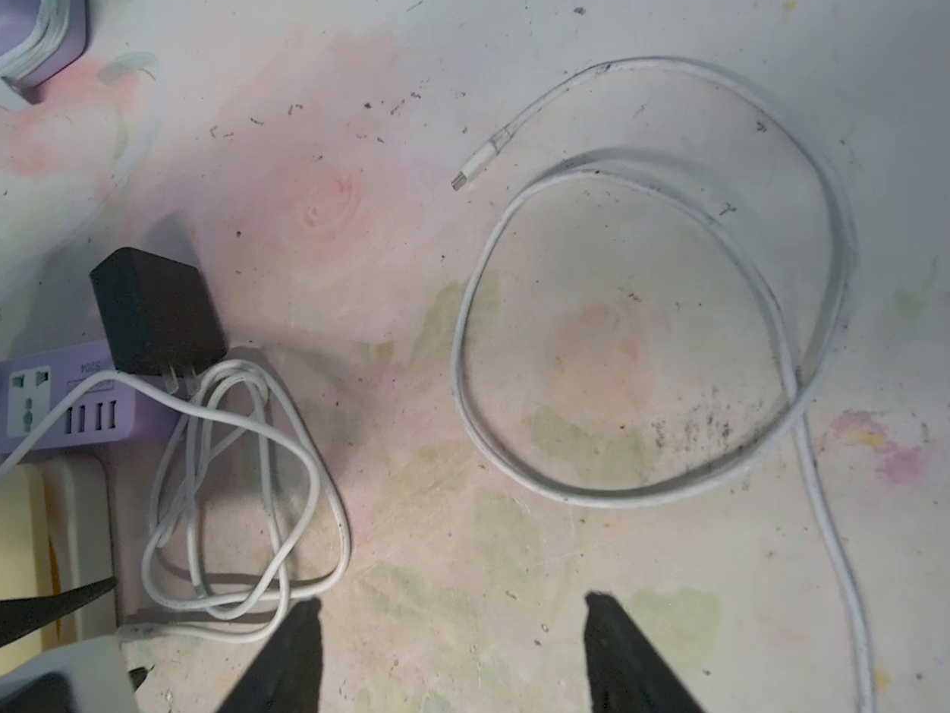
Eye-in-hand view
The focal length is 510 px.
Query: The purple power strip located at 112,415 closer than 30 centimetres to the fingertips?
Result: Yes
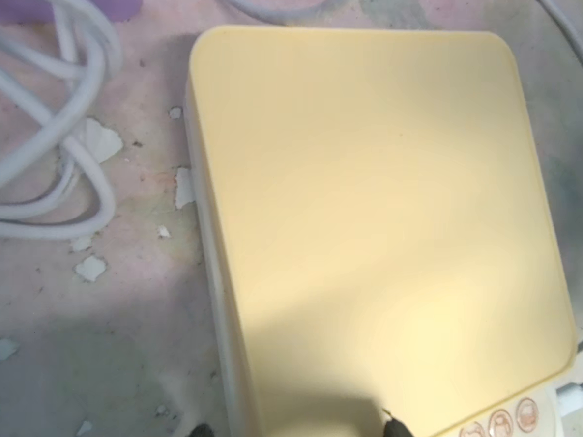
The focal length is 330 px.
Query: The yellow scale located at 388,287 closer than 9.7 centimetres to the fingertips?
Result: Yes
